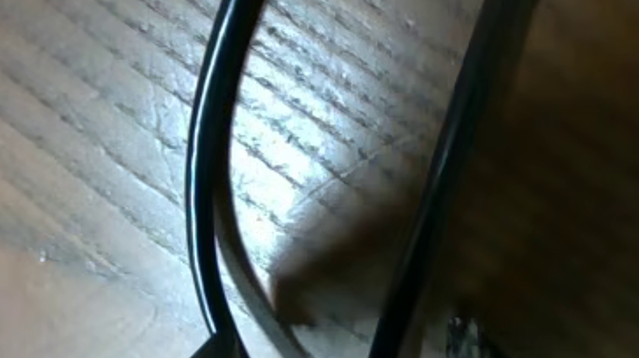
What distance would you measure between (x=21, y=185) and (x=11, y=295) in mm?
28

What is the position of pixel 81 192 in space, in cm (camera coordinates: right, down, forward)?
(-4.3, 0.2, 10.4)

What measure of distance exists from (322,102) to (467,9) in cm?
2.4

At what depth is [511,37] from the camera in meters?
0.073

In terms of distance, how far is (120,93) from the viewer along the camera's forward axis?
0.094 meters

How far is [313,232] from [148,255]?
0.109 feet

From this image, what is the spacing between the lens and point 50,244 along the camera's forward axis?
4.39 inches

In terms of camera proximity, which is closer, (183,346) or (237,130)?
(237,130)

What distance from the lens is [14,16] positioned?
95 millimetres

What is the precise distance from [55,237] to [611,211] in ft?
0.319

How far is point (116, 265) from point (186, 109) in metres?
0.037

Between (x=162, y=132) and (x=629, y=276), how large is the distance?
0.075 m

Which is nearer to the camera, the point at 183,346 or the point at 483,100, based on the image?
the point at 483,100

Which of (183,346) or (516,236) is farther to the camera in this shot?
(183,346)

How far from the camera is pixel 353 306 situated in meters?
0.096

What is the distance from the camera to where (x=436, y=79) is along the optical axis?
0.257 ft

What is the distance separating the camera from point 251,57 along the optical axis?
8.5cm

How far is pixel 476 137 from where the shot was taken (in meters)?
0.080

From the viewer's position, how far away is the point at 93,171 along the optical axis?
4.01 inches

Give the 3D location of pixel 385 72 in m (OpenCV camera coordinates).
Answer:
(0.009, -0.015, 0.080)

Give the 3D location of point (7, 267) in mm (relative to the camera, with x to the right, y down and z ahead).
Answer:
(-64, 18, 118)
